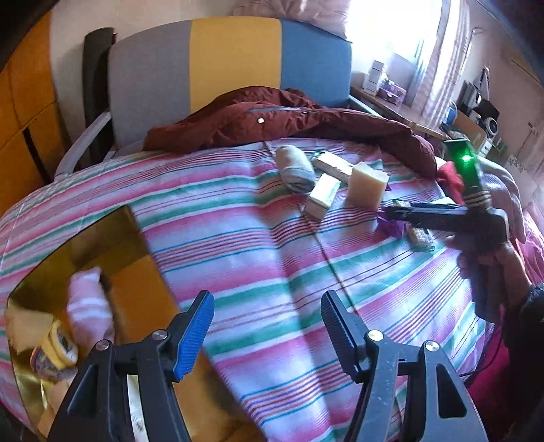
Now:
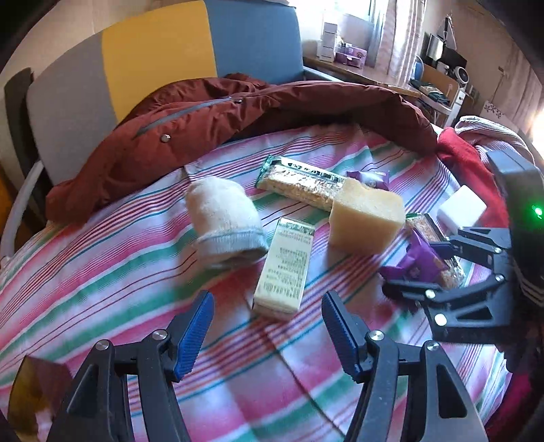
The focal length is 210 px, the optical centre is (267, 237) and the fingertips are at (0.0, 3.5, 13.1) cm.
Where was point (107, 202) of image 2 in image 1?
[209, 147]
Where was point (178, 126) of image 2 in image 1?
[268, 116]
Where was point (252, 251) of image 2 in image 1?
[308, 183]
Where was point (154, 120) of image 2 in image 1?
[255, 107]
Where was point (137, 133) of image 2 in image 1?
[246, 111]
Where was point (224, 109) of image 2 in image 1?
[295, 115]
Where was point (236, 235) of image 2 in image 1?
[304, 170]
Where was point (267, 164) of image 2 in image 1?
[317, 153]
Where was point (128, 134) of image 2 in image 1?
[241, 110]
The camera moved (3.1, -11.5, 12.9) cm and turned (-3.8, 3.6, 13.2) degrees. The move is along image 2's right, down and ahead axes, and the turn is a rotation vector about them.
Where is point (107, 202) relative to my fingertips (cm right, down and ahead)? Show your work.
Same point in image 1: (209, 147)
Lens distortion: too large to triangulate
Depth by eye ≈ 19.9 cm
Right of the camera ≈ -19.5 cm
Down from the camera ≈ -4.3 cm
From the fingertips = (right, down, depth) - fingertips = (-19.5, -4.3, 19.9) - (0.0, 3.5, 13.1) = (-19.5, -7.8, 6.8) cm
If I closed now, would that point be between the fingertips? no
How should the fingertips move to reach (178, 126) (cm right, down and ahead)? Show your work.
Same point in image 1: (268, 116)
Lens distortion: too large to triangulate
Depth by eye ≈ 20.5 cm
Right of the camera ≈ -10.4 cm
Down from the camera ≈ -13.0 cm
From the fingertips = (right, down, depth) - fingertips = (-10.4, -13.0, 20.5) - (0.0, 3.5, 13.1) = (-10.4, -16.5, 7.4) cm
If I closed now, would that point be between the fingertips? no
